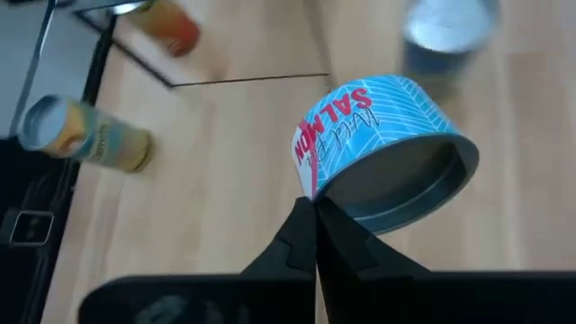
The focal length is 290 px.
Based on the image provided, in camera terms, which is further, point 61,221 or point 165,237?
point 61,221

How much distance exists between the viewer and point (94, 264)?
0.397m

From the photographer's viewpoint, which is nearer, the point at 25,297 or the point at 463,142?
the point at 463,142

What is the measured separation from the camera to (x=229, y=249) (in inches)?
11.74

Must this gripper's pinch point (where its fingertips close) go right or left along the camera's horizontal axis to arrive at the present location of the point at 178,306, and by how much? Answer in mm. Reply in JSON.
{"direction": "left", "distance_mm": 24}

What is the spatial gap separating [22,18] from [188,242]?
2.002 feet

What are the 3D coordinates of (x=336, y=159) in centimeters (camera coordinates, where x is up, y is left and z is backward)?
(0.1, -1.6, -9.4)

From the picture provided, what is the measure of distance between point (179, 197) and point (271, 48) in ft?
0.744

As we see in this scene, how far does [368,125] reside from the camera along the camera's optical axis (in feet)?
0.305

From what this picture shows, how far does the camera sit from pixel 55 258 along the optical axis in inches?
16.66

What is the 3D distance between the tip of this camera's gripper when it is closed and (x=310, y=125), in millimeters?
32

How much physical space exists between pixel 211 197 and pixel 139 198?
145 millimetres

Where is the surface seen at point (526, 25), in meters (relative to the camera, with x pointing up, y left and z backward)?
(0.144, -0.253, -0.306)

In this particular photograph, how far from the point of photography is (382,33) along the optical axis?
1.155ft

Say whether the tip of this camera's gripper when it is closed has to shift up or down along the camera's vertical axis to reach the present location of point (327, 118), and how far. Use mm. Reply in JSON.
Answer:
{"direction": "up", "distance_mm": 34}

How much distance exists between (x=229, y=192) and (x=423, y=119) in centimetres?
24.9

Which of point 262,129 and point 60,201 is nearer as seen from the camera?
point 262,129

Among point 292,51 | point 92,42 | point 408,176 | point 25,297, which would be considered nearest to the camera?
point 408,176

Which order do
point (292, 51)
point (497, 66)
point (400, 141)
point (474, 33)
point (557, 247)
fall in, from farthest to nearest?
point (292, 51) > point (497, 66) > point (557, 247) > point (474, 33) > point (400, 141)

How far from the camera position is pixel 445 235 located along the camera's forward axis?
0.933 ft

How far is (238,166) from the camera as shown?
0.318 meters

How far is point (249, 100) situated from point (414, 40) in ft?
0.578

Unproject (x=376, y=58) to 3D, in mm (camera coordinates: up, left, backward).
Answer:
(123, -107, -347)

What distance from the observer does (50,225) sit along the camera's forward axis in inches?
16.34

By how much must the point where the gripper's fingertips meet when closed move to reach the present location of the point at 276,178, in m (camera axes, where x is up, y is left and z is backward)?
(0.001, 0.021, -0.192)

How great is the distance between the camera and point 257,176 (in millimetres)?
308

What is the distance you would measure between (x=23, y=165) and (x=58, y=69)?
7.11 inches
